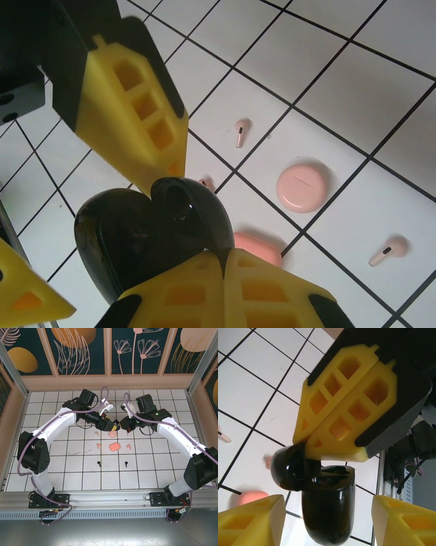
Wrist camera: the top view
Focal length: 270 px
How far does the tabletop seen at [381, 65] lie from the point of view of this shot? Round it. Roughly 0.29 meters.
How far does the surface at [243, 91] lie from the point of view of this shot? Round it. Roughly 0.34 meters.
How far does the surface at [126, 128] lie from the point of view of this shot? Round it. Roughly 0.09 meters.
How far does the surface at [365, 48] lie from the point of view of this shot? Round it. Roughly 0.30 meters.
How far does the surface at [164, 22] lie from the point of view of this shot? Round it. Roughly 0.43 meters.
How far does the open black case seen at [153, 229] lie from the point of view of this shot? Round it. Roughly 0.09 meters.
